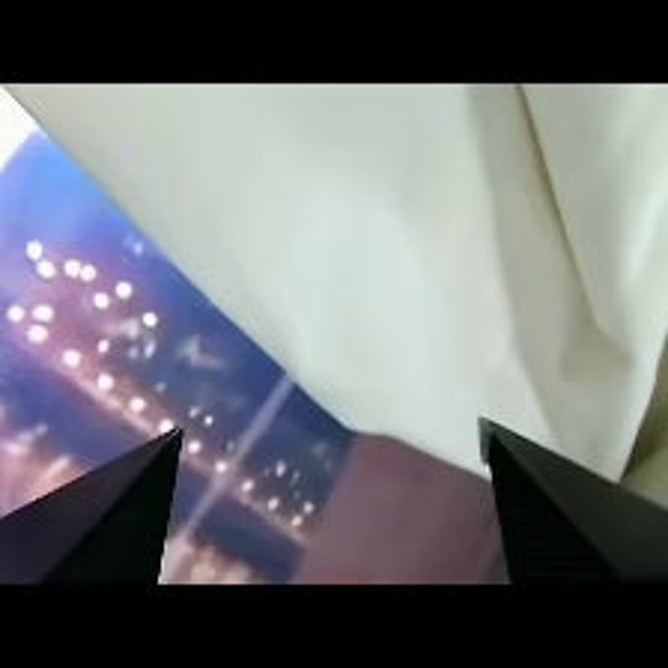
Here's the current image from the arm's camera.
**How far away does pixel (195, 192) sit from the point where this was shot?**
About 194 millimetres.

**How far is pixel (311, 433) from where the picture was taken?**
About 238 millimetres.

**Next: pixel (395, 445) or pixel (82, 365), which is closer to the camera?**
Pixel (82, 365).

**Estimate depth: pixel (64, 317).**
About 188 millimetres.

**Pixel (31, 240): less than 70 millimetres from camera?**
No.

